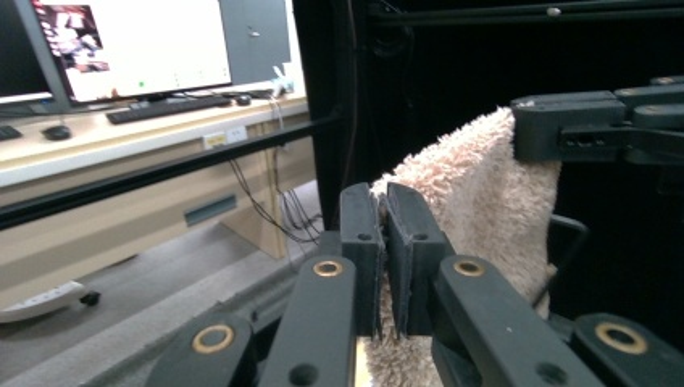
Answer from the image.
estimated 3D distance, the point at [136, 316] to the point at [283, 263]: 63cm
how much farther the point at [283, 263] is than the point at [49, 215]: 93cm
the point at [607, 41] → the point at [49, 215] length: 131cm
direct distance the point at [133, 115]–the point at [10, 158]: 40cm
estimated depth of the point at [618, 266]: 100cm
range to the point at [10, 158]: 91cm
